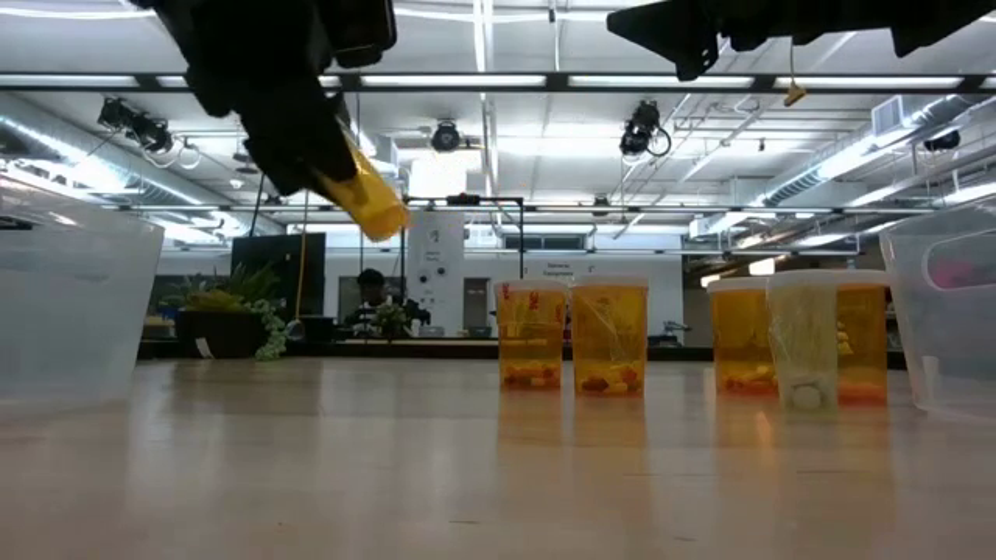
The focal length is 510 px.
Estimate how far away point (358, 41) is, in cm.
28.9
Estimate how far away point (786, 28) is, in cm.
33.9
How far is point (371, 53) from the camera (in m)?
0.308
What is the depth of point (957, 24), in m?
0.361
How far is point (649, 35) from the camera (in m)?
0.366
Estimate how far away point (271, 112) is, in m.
0.216
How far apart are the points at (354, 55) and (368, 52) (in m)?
0.009
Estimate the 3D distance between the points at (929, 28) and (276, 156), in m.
0.419
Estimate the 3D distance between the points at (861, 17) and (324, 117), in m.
0.354
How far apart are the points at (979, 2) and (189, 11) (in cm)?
48.2
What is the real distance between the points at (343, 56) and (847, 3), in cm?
31.8
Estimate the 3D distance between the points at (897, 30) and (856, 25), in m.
0.039
